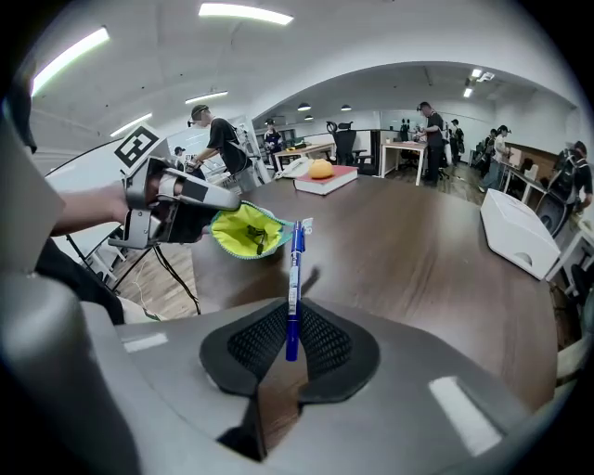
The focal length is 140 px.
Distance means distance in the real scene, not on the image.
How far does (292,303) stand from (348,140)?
9.219 feet

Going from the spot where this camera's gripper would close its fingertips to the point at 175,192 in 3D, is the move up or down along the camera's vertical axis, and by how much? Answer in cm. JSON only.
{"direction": "up", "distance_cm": 10.1}

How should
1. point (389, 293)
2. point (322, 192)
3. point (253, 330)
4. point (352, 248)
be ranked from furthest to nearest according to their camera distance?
point (322, 192), point (352, 248), point (389, 293), point (253, 330)

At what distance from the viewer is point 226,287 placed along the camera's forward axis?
24.4cm

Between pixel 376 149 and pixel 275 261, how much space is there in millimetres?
2859

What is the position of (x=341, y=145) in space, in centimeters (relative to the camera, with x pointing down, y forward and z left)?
(-146.2, 206.9, -73.8)

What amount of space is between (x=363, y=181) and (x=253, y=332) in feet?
2.20

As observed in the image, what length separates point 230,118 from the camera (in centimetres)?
374.9

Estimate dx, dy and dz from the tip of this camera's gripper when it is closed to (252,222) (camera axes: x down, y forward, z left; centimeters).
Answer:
(-6.9, 11.0, 6.4)

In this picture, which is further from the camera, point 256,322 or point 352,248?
point 352,248

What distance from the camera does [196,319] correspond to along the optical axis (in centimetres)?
6.1

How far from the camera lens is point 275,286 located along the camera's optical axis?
0.766 ft

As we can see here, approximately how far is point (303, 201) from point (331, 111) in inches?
235.17

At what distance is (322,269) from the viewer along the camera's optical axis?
9.69 inches

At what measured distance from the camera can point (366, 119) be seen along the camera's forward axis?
12.584 ft

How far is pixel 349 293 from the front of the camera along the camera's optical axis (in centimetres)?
19.8

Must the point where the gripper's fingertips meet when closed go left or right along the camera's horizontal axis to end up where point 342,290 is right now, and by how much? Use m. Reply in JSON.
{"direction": "right", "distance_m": 0.078}

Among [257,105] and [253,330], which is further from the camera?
[257,105]

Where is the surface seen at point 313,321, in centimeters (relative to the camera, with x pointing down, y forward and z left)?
(6.1, 8.5, -1.1)

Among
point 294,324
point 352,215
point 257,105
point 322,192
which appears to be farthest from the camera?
point 257,105

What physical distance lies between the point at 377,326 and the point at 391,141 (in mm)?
3527

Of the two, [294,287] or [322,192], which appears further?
[322,192]

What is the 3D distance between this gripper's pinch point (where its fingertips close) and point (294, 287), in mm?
12

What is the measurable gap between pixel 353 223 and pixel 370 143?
264.2cm

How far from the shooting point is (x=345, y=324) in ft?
0.22

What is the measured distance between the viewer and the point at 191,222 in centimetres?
17.9

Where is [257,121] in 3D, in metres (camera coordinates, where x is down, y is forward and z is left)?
(-4.139, 4.338, 1.488)
